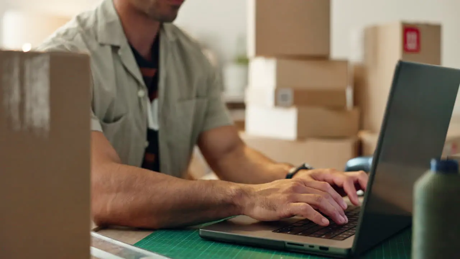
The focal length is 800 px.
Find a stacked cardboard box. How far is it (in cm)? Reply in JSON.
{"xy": [385, 64], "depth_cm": 188.2}
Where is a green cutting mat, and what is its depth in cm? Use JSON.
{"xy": [231, 252], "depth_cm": 111.5}
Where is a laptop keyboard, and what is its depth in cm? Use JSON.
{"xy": [327, 230], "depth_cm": 115.4}
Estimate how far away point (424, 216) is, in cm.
93.9
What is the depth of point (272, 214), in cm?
118.4
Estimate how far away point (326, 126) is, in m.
1.865
